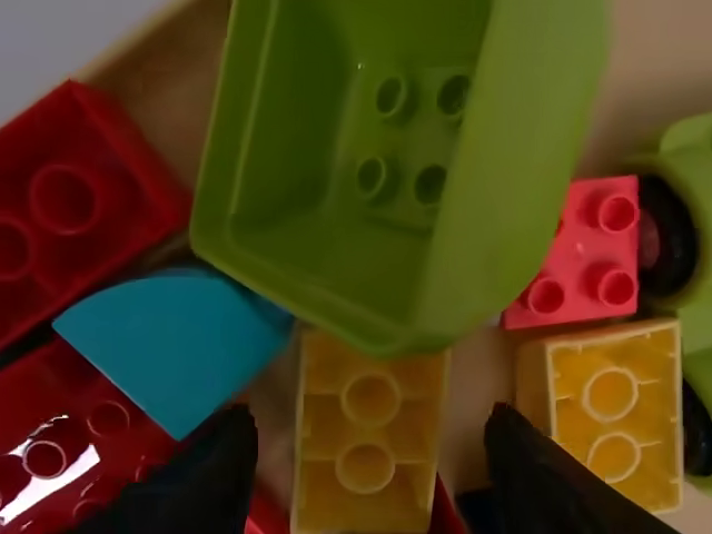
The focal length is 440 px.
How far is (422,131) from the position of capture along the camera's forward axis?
8.3 cm

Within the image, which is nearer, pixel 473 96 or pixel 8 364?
pixel 473 96

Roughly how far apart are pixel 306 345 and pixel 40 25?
94 millimetres

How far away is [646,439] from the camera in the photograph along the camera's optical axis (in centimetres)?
10.3

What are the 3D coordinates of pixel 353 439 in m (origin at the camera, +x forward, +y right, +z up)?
(0.096, -0.003, -0.037)

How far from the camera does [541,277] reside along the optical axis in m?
0.094

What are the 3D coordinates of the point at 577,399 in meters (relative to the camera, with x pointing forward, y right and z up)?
(0.101, 0.049, -0.030)

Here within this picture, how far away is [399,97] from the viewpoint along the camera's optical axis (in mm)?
84

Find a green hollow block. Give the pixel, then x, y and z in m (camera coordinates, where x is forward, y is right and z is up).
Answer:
(367, 189), at (0.091, 0.000, 0.017)

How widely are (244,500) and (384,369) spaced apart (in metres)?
0.038

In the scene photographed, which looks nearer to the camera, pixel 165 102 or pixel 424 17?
pixel 424 17

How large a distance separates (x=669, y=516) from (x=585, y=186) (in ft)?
0.359

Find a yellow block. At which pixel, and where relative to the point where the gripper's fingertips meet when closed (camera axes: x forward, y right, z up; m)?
[367,427], offset (0.001, 0.000, 0.000)

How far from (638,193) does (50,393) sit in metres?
0.134

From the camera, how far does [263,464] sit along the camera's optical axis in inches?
4.69

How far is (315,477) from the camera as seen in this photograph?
97 millimetres

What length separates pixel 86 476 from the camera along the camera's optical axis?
0.093 metres

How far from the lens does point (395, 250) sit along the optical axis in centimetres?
8.1

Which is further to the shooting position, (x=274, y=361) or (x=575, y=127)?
(x=274, y=361)
